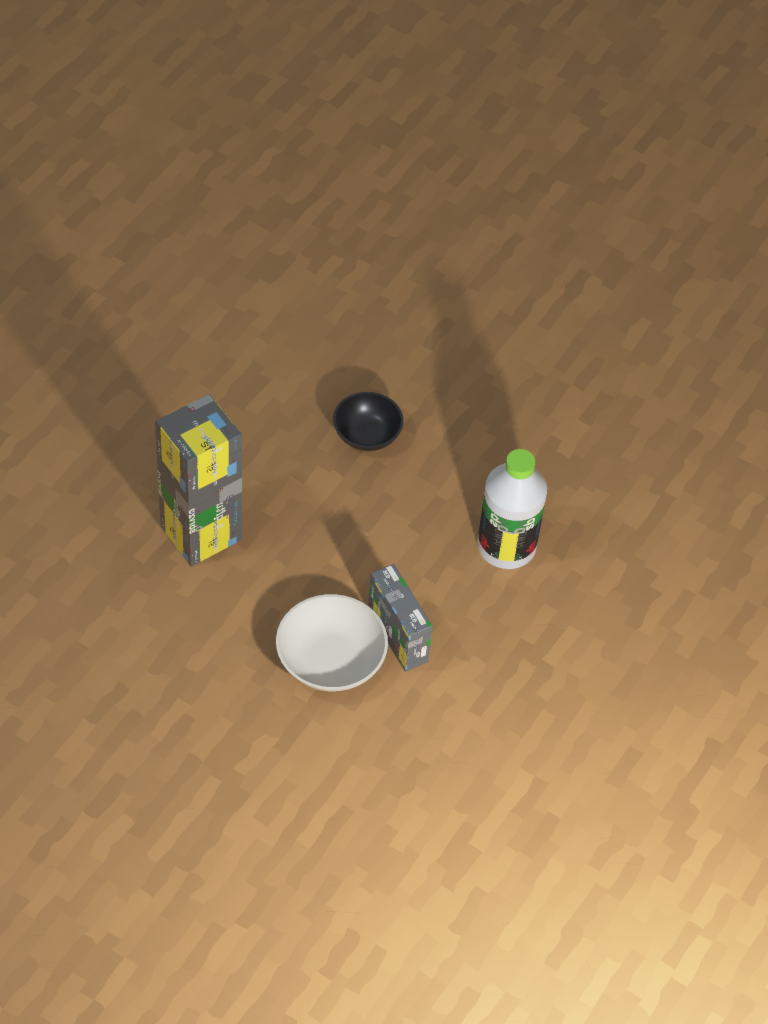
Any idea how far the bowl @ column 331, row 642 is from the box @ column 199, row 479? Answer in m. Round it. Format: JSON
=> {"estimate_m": 0.2}
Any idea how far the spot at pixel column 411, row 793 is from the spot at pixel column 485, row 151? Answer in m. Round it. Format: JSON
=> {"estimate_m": 0.9}
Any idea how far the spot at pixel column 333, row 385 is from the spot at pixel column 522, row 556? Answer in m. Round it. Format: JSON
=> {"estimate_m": 0.3}
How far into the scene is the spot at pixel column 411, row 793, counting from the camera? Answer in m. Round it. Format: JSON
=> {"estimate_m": 2.3}
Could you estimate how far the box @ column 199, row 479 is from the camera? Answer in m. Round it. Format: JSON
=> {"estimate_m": 2.4}
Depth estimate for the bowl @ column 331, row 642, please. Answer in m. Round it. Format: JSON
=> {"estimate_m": 2.4}
